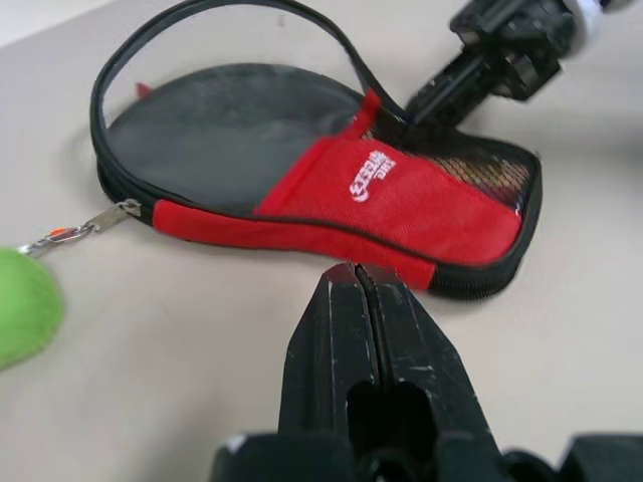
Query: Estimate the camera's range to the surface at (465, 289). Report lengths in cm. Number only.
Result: 18.6
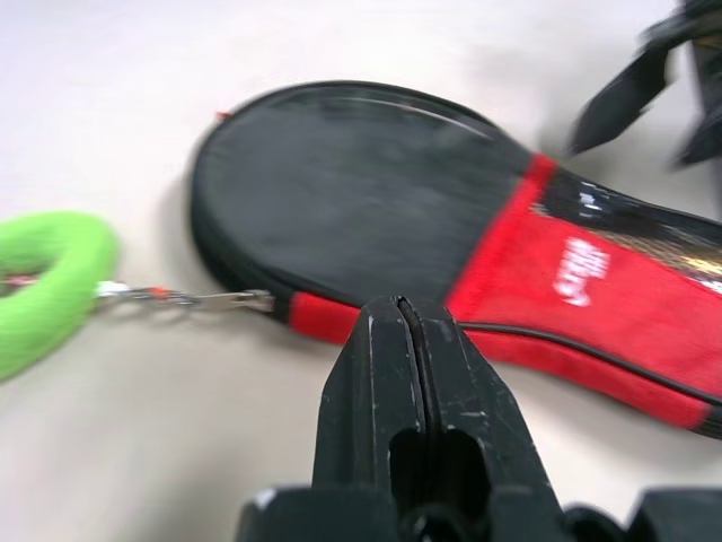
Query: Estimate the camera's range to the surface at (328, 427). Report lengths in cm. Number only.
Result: 6.4
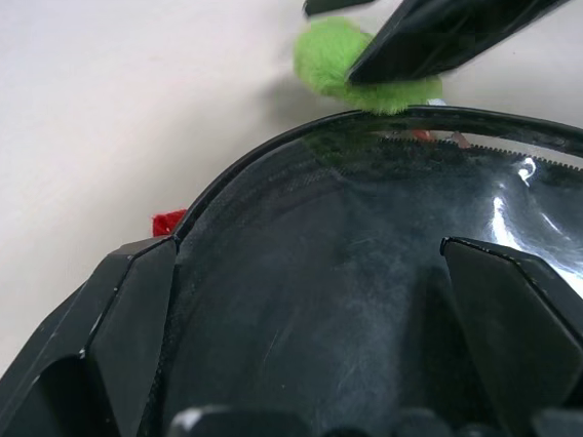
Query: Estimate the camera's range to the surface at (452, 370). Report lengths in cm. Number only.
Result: 9.4
